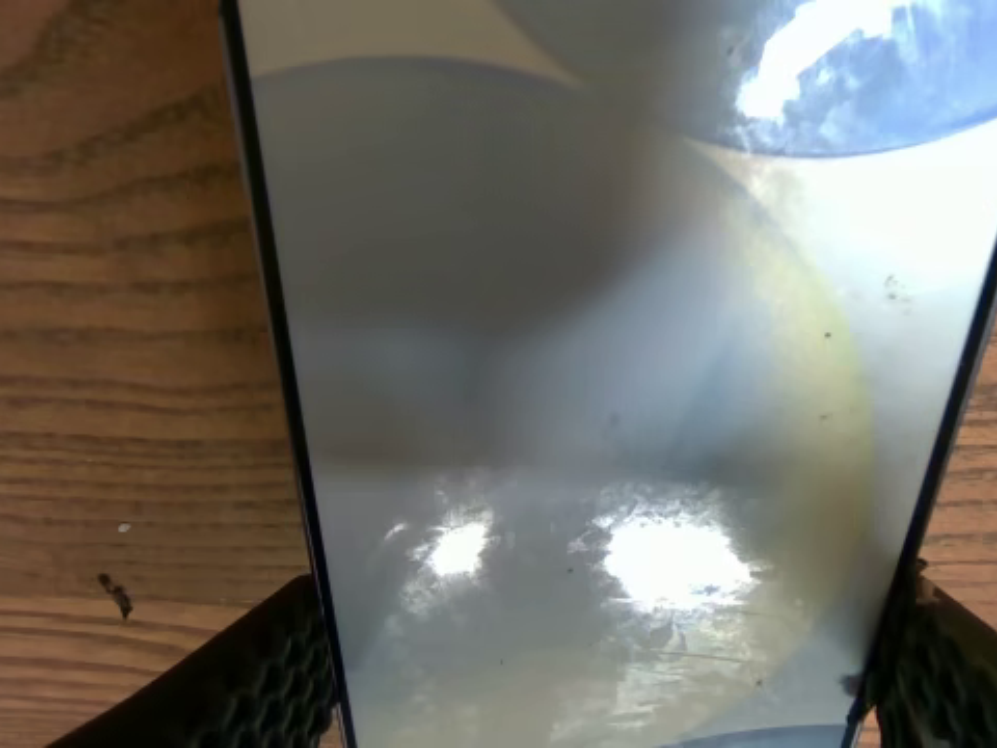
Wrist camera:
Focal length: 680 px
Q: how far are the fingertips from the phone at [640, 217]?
approximately 59 mm

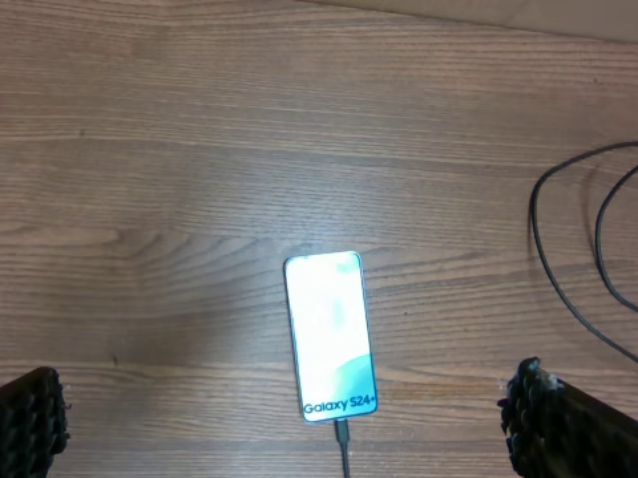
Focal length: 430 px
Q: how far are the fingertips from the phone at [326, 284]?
approximately 330 mm

